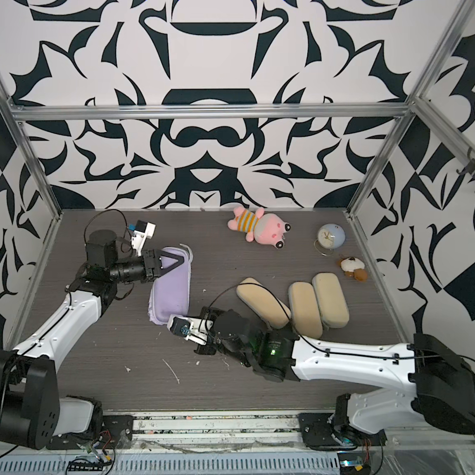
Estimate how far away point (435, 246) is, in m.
0.858
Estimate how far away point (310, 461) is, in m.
0.720
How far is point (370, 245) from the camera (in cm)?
118.0
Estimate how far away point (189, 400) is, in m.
0.800
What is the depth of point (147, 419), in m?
0.782
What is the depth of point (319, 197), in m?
1.237
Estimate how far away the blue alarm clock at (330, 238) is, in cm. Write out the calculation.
Physical size: about 10.9 cm
Opposite edges: (318, 249), (341, 226)
Size in the image = sqrt((341 - 318)^2 + (249 - 226)^2) = 33 px
Focal length: about 310 px
Distance = focal length * physical size / size in the image = 310 * 10.9 / 33 = 102.4 cm
